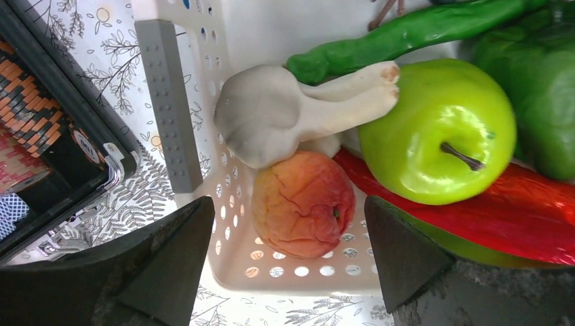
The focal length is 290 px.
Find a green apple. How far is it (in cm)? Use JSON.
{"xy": [438, 146], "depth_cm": 14.3}
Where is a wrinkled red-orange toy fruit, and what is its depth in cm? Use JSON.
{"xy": [304, 196], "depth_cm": 15.2}
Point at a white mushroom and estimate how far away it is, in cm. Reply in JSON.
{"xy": [276, 113], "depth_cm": 17.0}
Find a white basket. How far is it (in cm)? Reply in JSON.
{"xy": [248, 33], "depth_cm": 19.4}
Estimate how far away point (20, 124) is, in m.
0.187
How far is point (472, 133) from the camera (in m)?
0.135
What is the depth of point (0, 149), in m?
0.197
